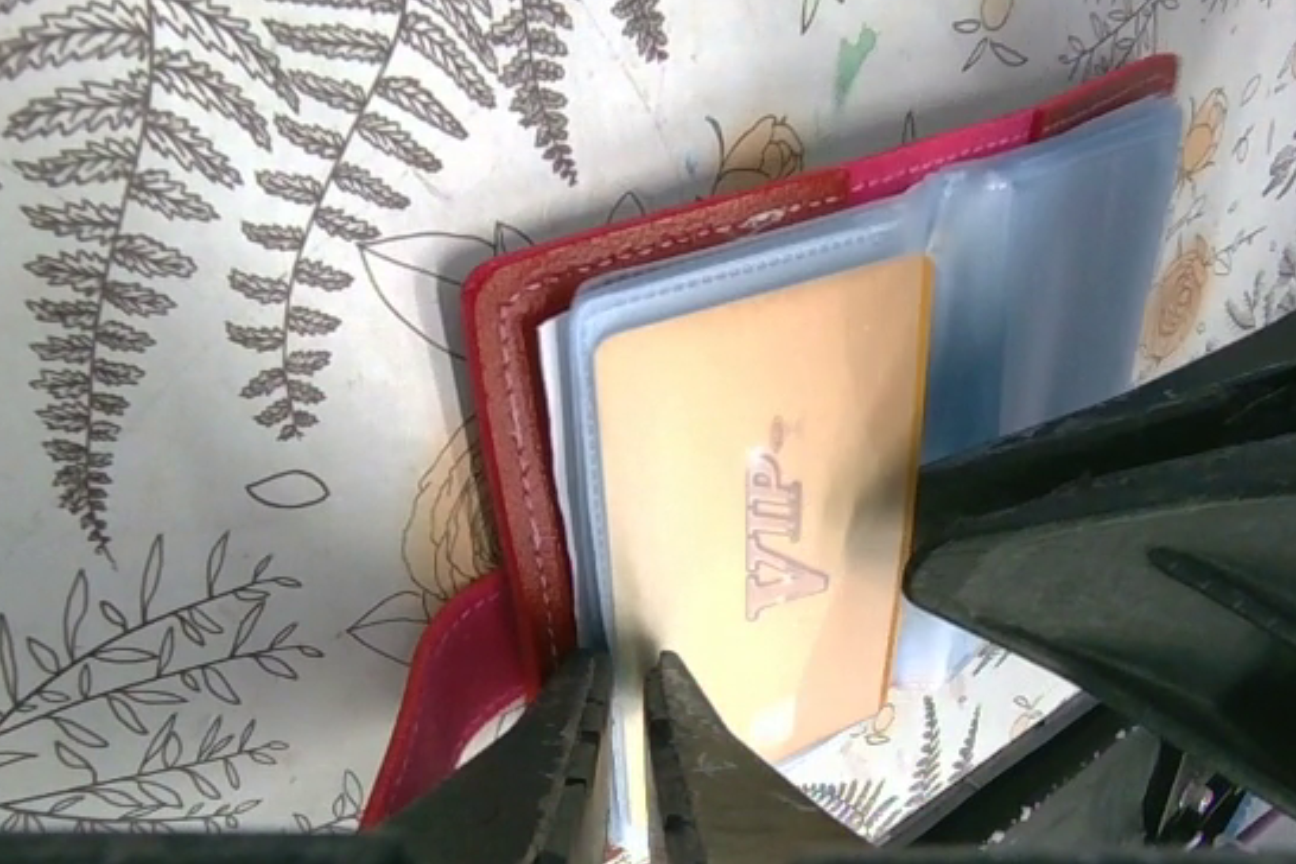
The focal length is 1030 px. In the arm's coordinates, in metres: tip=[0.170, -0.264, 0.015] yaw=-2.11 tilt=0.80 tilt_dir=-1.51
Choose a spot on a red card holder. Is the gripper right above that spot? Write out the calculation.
Red card holder: pixel (502, 627)
Spot straight below the gripper: (621, 670)
Offset right in the picture ~ -0.017 m
Offset up in the picture ~ 0.012 m
Picture right, in the arm's axes = (cos(yaw), sin(yaw)) = (cos(-2.11), sin(-2.11)) = (-0.513, -0.858)
Picture up, in the arm's axes = (-sin(yaw), cos(yaw)) = (0.858, -0.513)
Move = offset right * picture right + offset up * picture up = -0.017 * (-0.513, -0.858) + 0.012 * (0.858, -0.513) = (0.019, 0.008) m
Target = tip + move = (0.170, -0.264) + (0.019, 0.008) = (0.189, -0.256) m
Length of the move = sqrt(0.019**2 + 0.008**2) = 0.021 m
Lined up (within 0.02 m)? 0.021 >= 0.02, so no
